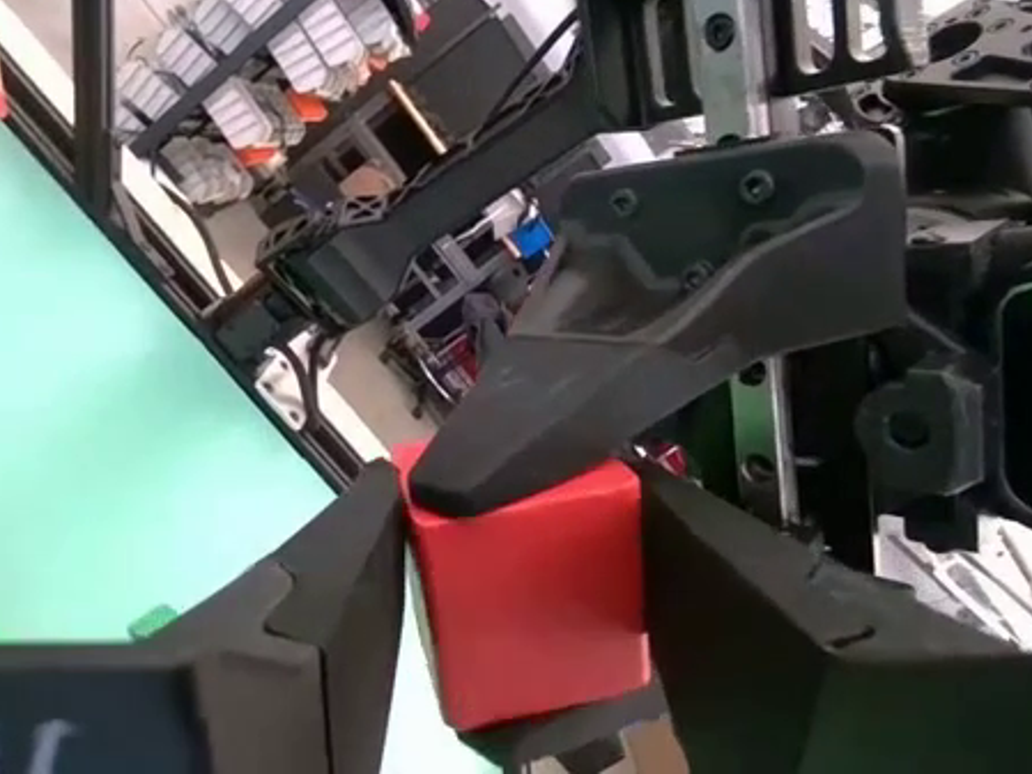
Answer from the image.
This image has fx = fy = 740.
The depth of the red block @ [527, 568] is 0.088 m.
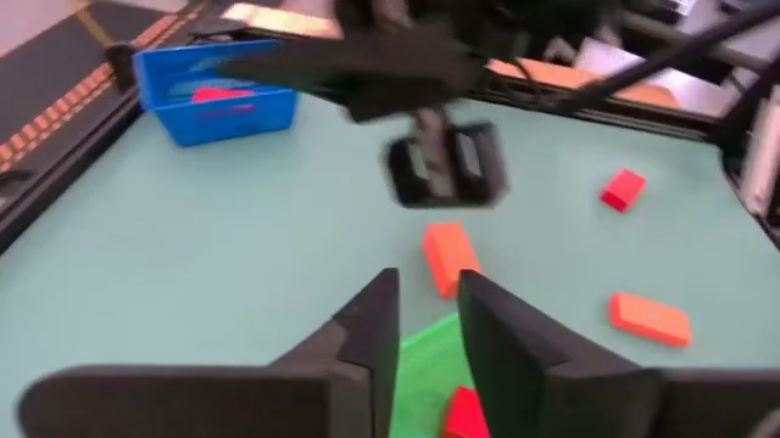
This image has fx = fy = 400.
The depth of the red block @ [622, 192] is 0.439 m.
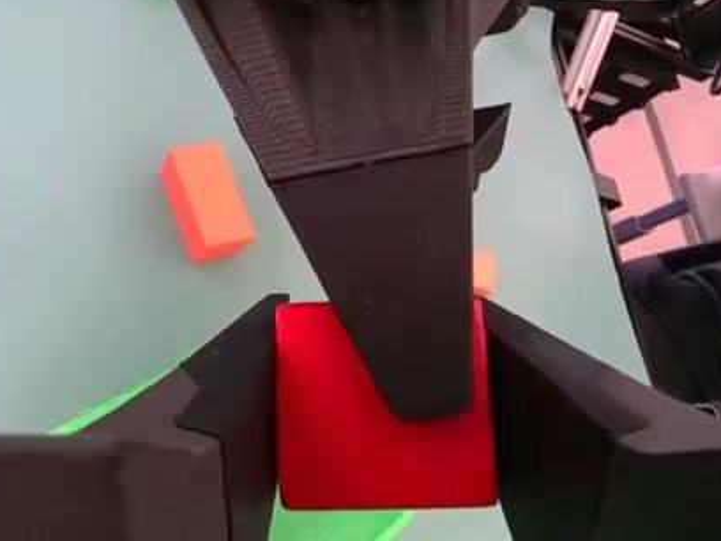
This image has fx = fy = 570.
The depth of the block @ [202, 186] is 0.313 m.
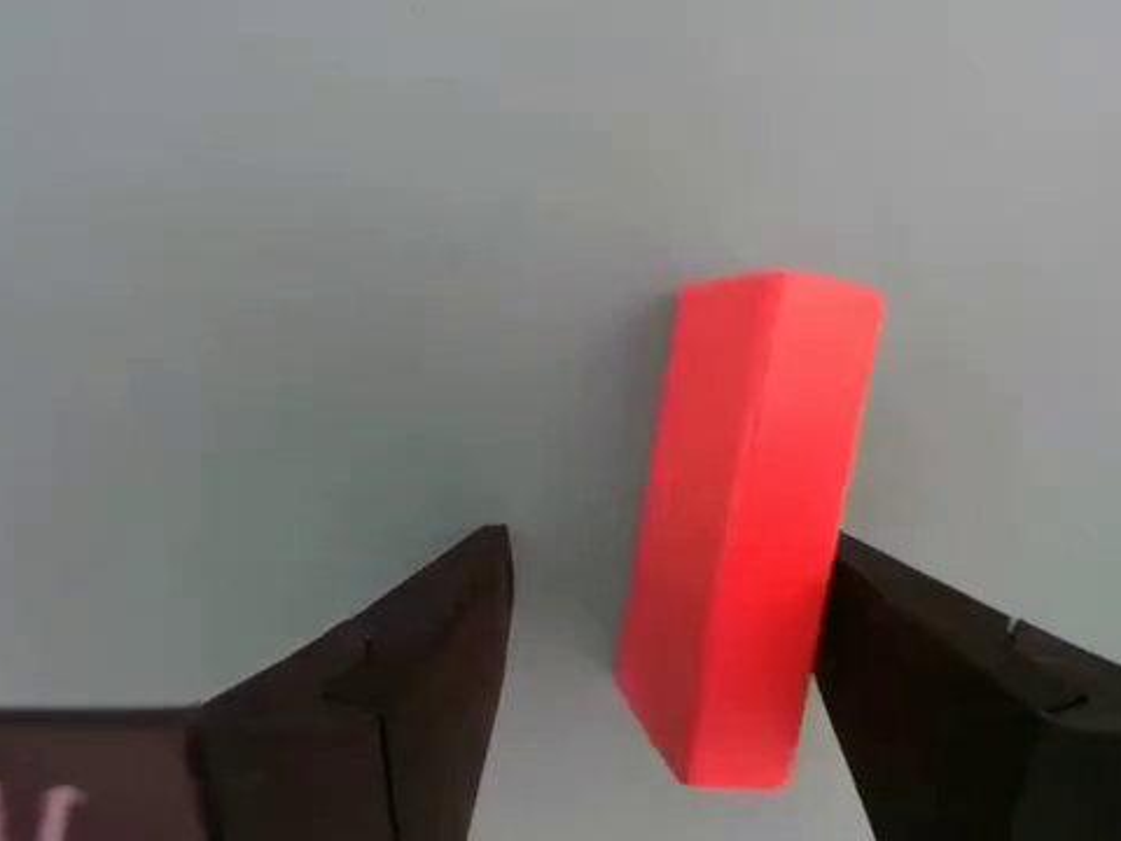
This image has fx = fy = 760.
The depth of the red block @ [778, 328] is 0.084 m.
